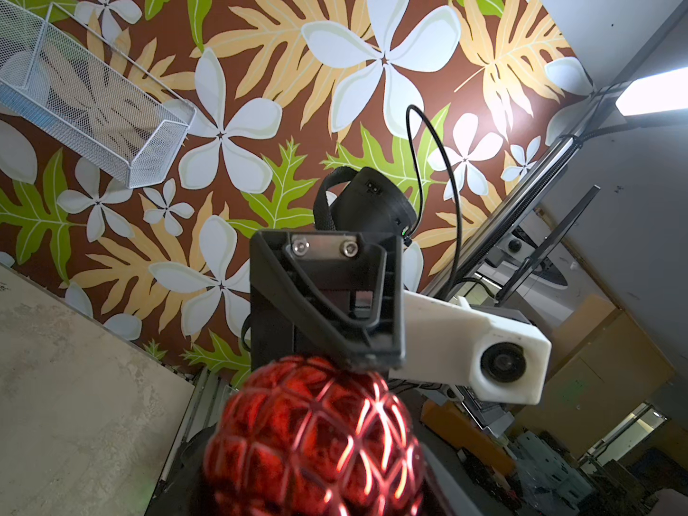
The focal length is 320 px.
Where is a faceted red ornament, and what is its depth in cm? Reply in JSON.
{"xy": [312, 459], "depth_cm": 6.5}
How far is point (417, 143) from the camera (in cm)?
61.0
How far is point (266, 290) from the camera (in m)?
0.118
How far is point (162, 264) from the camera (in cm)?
65.5
